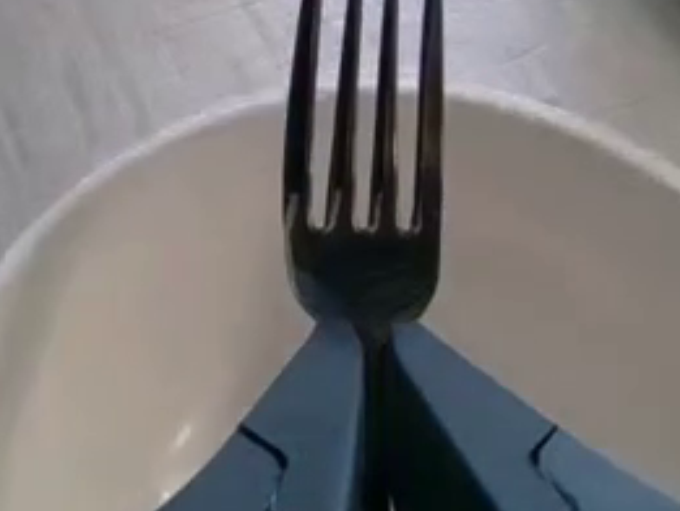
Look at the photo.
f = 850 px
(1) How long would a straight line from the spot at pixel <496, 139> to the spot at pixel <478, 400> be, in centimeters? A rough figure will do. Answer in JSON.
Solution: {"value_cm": 9}
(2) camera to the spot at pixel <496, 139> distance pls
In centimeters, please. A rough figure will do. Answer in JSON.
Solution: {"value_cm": 16}
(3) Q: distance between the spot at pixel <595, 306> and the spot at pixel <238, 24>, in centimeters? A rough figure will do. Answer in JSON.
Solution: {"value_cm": 15}
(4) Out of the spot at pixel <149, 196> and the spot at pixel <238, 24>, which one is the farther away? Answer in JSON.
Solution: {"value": "spot at pixel <238, 24>"}
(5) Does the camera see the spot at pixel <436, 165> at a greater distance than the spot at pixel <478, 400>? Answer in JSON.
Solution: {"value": true}
